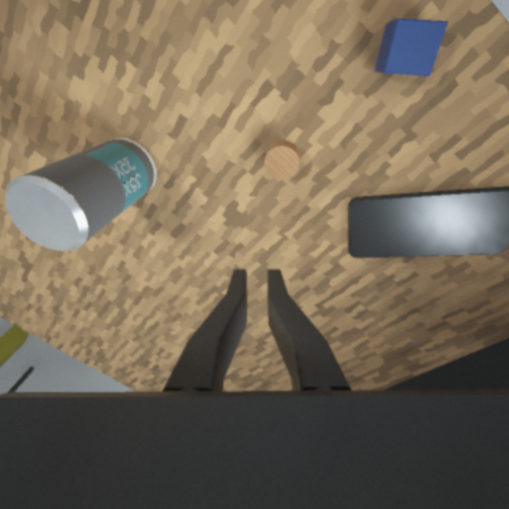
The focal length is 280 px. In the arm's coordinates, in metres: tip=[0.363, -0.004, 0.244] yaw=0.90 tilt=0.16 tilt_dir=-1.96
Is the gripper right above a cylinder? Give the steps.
Cylinder: at (282, 159)
Spot straight below the gripper: (281, 173)
Offset right in the image ≈ -0.001 m
Offset up in the image ≈ 0.014 m
Image right, in the arm's axes = (cos(yaw), sin(yaw)) = (cos(0.90), sin(0.90)) = (0.622, 0.783)
Image up, in the arm's axes = (-sin(yaw), cos(yaw)) = (-0.783, 0.622)
Move = offset right × image right + offset up × image up = -0.001 × (0.622, 0.783) + 0.014 × (-0.783, 0.622) = (-0.012, 0.008) m
New position = tip + move = (0.363, -0.004) + (-0.012, 0.008) = (0.351, 0.004) m
Distance to move = √((-0.012)² + 0.008²) = 0.014 m
Lined up (within 0.02 m)? 0.014 < 0.02, so yes
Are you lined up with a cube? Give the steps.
Cube: at (409, 46)
Spot straight below the gripper: (281, 173)
Offset right in the image ≈ 0.088 m
Offset up in the image ≈ 0.101 m
Image right, in the arm's axes = (cos(yaw), sin(yaw)) = (cos(0.90), sin(0.90)) = (0.622, 0.783)
Image up, in the arm's axes = (-sin(yaw), cos(yaw)) = (-0.783, 0.622)
Move = offset right × image right + offset up × image up = 0.088 × (0.622, 0.783) + 0.101 × (-0.783, 0.622) = (-0.024, 0.132) m
New position = tip + move = (0.363, -0.004) + (-0.024, 0.132) = (0.339, 0.128) m
Distance to move = √((-0.024)² + 0.132²) = 0.134 m
Lined up (within 0.02 m)? 0.134 ≥ 0.02, so no
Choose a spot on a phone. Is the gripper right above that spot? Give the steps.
Phone: at (433, 222)
Spot straight below the gripper: (281, 173)
Offset right in the image ≈ 0.155 m
Offset up in the image ≈ -0.053 m
Image right, in the arm's axes = (cos(yaw), sin(yaw)) = (cos(0.90), sin(0.90)) = (0.622, 0.783)
Image up, in the arm's axes = (-sin(yaw), cos(yaw)) = (-0.783, 0.622)
Move = offset right × image right + offset up × image up = 0.155 × (0.622, 0.783) + (-0.053) × (-0.783, 0.622) = (0.138, 0.088) m
New position = tip + move = (0.363, -0.004) + (0.138, 0.088) = (0.501, 0.084) m
Distance to move = √(0.138² + 0.088²) = 0.164 m
Lined up (within 0.02 m)? 0.164 ≥ 0.02, so no
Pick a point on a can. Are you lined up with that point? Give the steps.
Can: at (79, 193)
Spot straight below the gripper: (281, 173)
Offset right in the image ≈ -0.145 m
Offset up in the image ≈ 0.010 m (measured parallel to the ground, though from here the point appears below the landing spot)
Image right, in the arm's axes = (cos(yaw), sin(yaw)) = (cos(0.90), sin(0.90)) = (0.622, 0.783)
Image up, in the arm's axes = (-sin(yaw), cos(yaw)) = (-0.783, 0.622)
Move = offset right × image right + offset up × image up = -0.145 × (0.622, 0.783) + 0.010 × (-0.783, 0.622) = (-0.098, -0.107) m
New position = tip + move = (0.363, -0.004) + (-0.098, -0.107) = (0.265, -0.111) m
Distance to move = √((-0.098)² + (-0.107)²) = 0.145 m
Lined up (within 0.02 m)? 0.145 ≥ 0.02, so no
